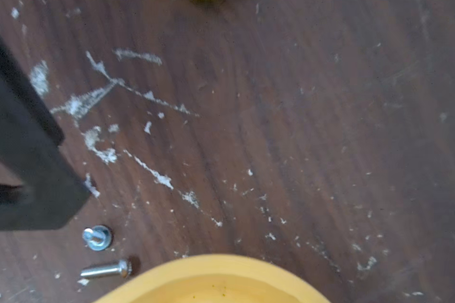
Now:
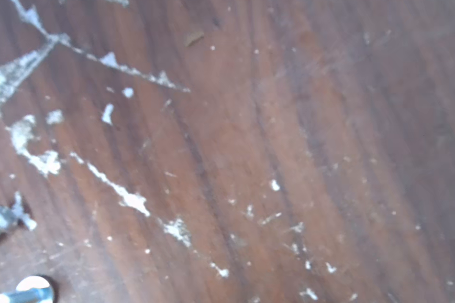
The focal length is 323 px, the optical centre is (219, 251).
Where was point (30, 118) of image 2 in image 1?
[98, 128]
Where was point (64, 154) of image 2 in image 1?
[119, 150]
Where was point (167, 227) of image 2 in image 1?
[184, 196]
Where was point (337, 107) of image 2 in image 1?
[285, 129]
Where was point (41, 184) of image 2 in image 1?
[104, 169]
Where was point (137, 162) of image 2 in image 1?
[165, 156]
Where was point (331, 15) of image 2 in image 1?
[281, 77]
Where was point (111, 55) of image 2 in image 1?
[150, 93]
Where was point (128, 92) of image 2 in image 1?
[161, 115]
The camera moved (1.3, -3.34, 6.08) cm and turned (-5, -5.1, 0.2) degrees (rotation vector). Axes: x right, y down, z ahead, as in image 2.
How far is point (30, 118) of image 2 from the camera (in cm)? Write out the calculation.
Same point in image 1: (98, 128)
Lens distortion: small, but non-square pixels can throw off triangulation
Estimated depth ≈ 10.4 cm
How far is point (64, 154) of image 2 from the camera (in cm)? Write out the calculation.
Same point in image 1: (119, 150)
Lens distortion: small, but non-square pixels can throw off triangulation
Estimated depth ≈ 10.3 cm
